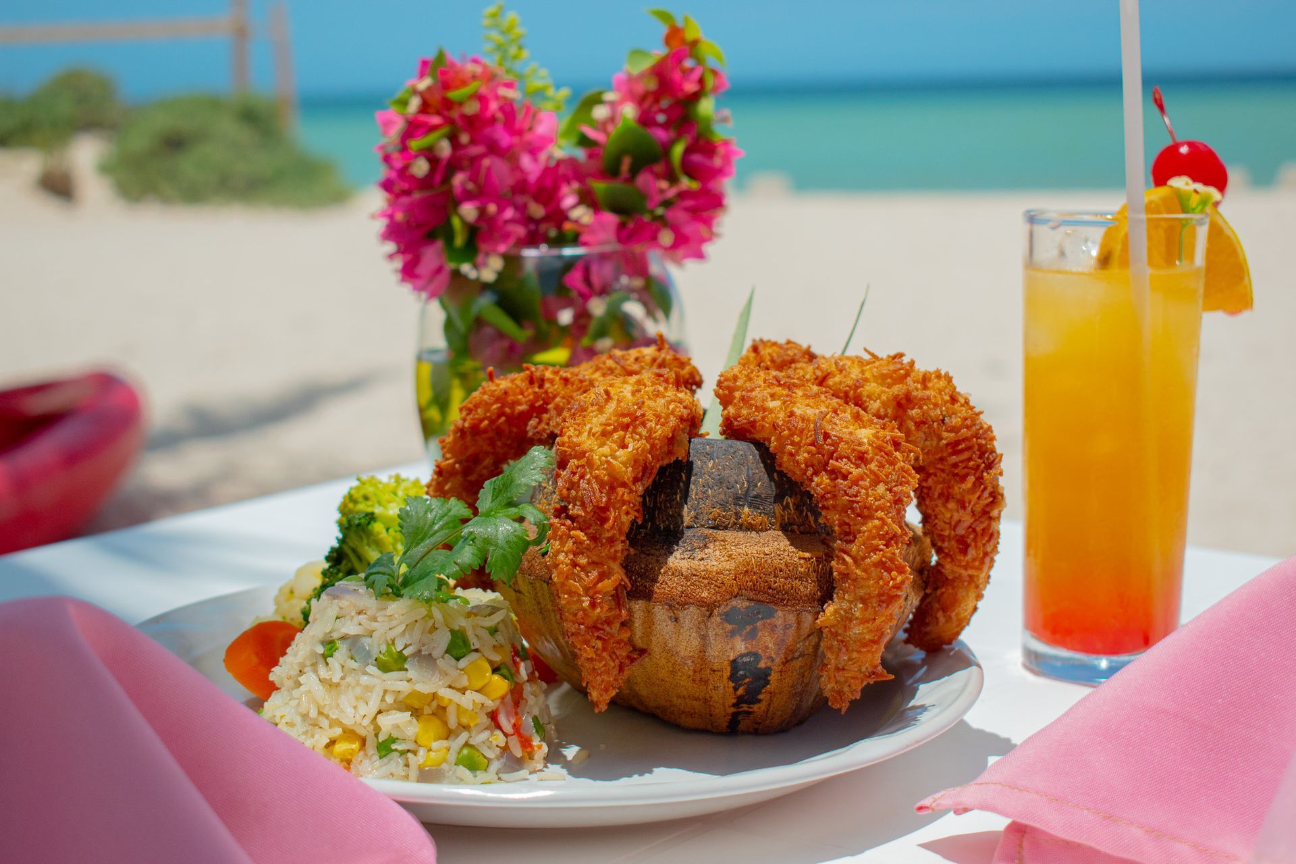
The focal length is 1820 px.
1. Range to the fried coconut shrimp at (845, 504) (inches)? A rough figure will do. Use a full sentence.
Looking through the camera, the fried coconut shrimp at (845, 504) is about 21 in away.
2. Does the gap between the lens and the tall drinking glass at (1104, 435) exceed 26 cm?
yes
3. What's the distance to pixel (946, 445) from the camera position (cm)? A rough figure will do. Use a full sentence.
The estimated depth of pixel (946, 445) from the camera is 58 cm.
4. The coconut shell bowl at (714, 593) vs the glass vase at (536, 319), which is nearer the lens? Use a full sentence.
Between the coconut shell bowl at (714, 593) and the glass vase at (536, 319), the lens is nearest to the coconut shell bowl.
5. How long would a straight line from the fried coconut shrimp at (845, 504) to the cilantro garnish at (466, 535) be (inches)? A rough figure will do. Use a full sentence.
The distance from the fried coconut shrimp at (845, 504) to the cilantro garnish at (466, 535) is 5 in.
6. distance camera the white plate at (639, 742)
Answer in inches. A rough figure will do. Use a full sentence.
Looking through the camera, the white plate at (639, 742) is about 23 in away.
